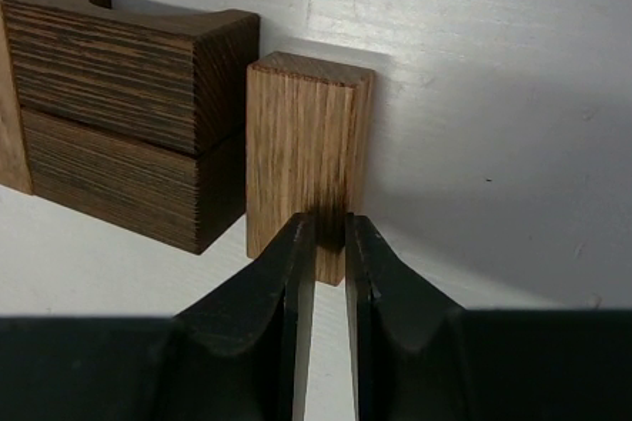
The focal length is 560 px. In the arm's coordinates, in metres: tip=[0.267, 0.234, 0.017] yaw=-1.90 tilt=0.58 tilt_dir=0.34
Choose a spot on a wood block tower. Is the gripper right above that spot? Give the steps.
Wood block tower: pixel (113, 114)
Going straight down, the gripper lands at: (328, 226)
Gap right in the picture: about -0.053 m
Gap up in the picture: about 0.029 m
Picture right, in the arm's axes = (cos(yaw), sin(yaw)) = (cos(-1.90), sin(-1.90)) = (-0.323, -0.946)
Picture up, in the arm's axes = (-sin(yaw), cos(yaw)) = (0.946, -0.323)
Move = gap right * picture right + gap up * picture up = -0.053 * (-0.323, -0.946) + 0.029 * (0.946, -0.323) = (0.045, 0.041) m
Target = tip + move = (0.267, 0.234) + (0.045, 0.041) = (0.312, 0.275) m
Distance to move = sqrt(0.045^2 + 0.041^2) = 0.061 m
Lined up (within 0.02 m)? 0.061 >= 0.02, so no
